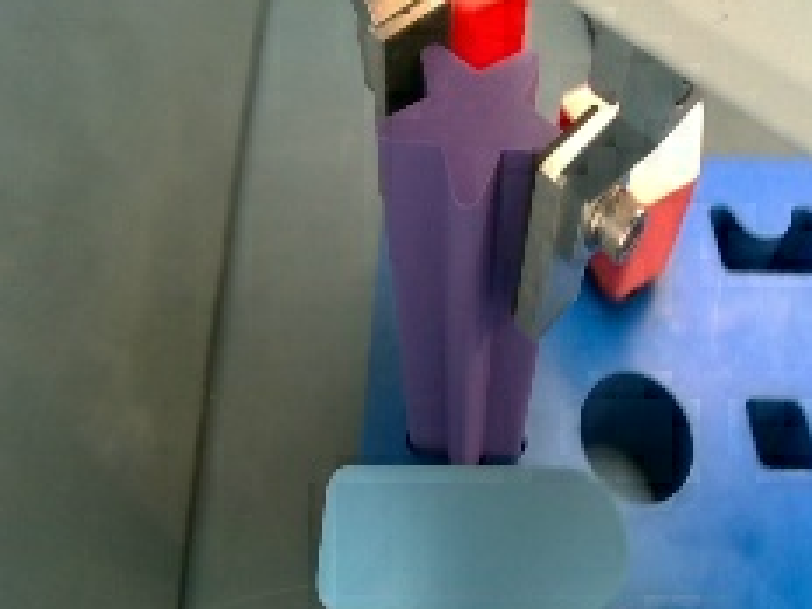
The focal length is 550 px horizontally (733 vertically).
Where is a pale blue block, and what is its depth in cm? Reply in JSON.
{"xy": [467, 582], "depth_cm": 9.0}
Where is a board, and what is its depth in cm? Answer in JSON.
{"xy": [782, 351], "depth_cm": 22.4}
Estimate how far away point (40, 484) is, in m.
0.208
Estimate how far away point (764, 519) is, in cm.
19.7
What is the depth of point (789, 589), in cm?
18.6
